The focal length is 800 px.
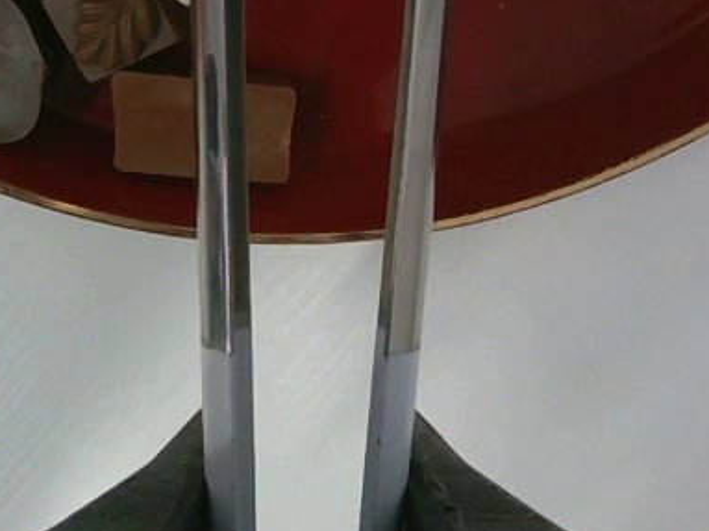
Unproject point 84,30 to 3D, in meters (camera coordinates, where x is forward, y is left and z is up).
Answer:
(0.150, 0.051, 0.044)

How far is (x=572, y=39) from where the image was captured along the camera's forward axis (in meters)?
0.18

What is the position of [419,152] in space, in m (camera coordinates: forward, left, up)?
(0.097, -0.008, 0.013)

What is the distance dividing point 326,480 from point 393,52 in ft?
0.43

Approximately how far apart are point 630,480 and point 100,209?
187mm

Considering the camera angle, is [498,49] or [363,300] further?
[363,300]

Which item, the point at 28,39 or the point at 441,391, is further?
the point at 441,391

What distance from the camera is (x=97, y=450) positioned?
0.23 meters

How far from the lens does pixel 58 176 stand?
16.2cm

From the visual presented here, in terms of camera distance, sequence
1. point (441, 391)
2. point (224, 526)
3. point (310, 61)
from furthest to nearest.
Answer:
point (441, 391) > point (310, 61) > point (224, 526)

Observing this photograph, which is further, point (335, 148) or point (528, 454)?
point (528, 454)

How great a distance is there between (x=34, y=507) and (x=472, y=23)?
18.8 centimetres

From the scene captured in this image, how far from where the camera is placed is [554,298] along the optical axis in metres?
0.22

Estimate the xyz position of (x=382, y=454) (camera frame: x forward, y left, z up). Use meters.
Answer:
(0.101, -0.003, -0.024)

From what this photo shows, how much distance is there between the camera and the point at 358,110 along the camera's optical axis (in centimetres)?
17.8

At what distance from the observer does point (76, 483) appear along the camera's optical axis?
0.769ft

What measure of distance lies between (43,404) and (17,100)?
0.10m

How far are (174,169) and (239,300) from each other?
80 mm

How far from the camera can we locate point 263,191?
6.79 inches

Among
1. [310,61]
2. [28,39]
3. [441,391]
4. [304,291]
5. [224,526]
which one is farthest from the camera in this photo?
[441,391]

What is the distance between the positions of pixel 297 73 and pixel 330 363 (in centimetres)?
8.3

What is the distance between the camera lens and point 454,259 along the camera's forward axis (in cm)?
20.8

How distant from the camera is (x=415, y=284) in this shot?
9.8 cm
